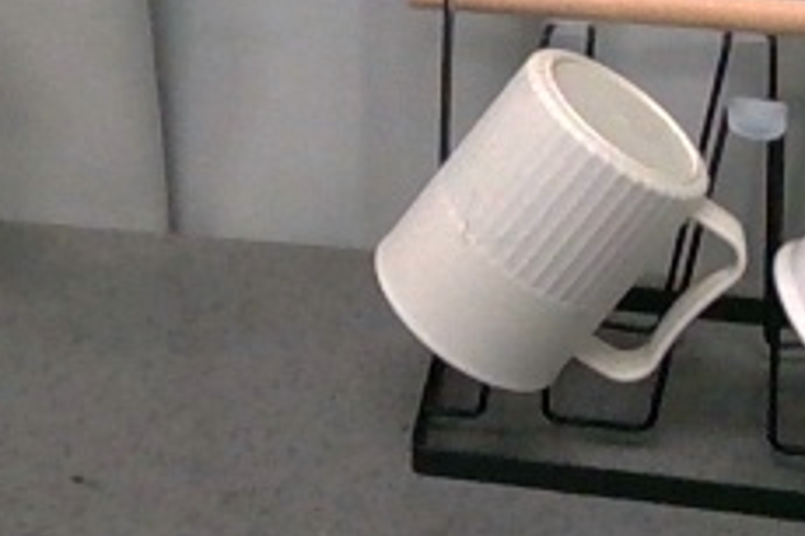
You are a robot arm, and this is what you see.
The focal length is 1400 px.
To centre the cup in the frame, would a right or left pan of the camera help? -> right
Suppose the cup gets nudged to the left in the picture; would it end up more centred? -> yes
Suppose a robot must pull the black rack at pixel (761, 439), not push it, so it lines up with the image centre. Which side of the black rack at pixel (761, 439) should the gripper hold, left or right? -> left
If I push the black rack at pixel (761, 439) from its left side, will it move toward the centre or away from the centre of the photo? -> away from the centre
